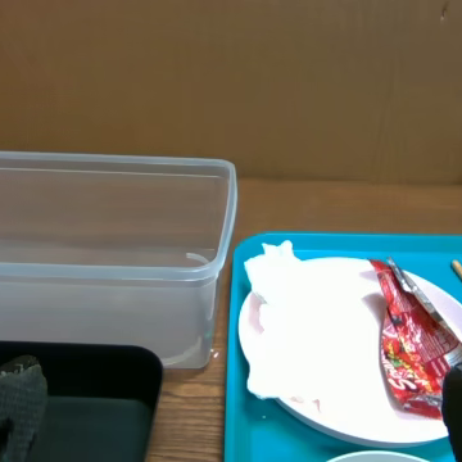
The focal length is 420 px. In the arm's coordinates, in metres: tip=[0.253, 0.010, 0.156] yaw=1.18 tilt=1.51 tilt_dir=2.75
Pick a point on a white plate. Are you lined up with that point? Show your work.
White plate: at (357, 416)
Going straight down, the gripper lands: below the image
Gap right in the image ~ 0.079 m
Gap up in the image ~ 0.106 m
Image right, in the arm's axes = (cos(yaw), sin(yaw)) = (cos(1.18), sin(1.18)) = (0.381, 0.925)
Image up, in the arm's axes = (-sin(yaw), cos(yaw)) = (-0.925, 0.381)
Move = gap right * image right + gap up * image up = 0.079 * (0.381, 0.925) + 0.106 * (-0.925, 0.381) = (-0.068, 0.113) m
Target = tip + move = (0.253, 0.010) + (-0.068, 0.113) = (0.185, 0.123) m
Distance to move = sqrt((-0.068)**2 + 0.113**2) = 0.132 m
Lined up (within 0.02 m)? 0.132 >= 0.02, so no
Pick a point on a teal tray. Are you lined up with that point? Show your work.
Teal tray: at (268, 436)
Going straight down, the gripper lands: below the image
Gap right in the image ~ 0.021 m
Gap up in the image ~ 0.095 m
Image right, in the arm's axes = (cos(yaw), sin(yaw)) = (cos(1.18), sin(1.18)) = (0.381, 0.925)
Image up, in the arm's axes = (-sin(yaw), cos(yaw)) = (-0.925, 0.381)
Move = gap right * image right + gap up * image up = 0.021 * (0.381, 0.925) + 0.095 * (-0.925, 0.381) = (-0.080, 0.056) m
Target = tip + move = (0.253, 0.010) + (-0.080, 0.056) = (0.173, 0.066) m
Distance to move = sqrt((-0.080)**2 + 0.056**2) = 0.098 m
Lined up (within 0.02 m)? 0.098 >= 0.02, so no
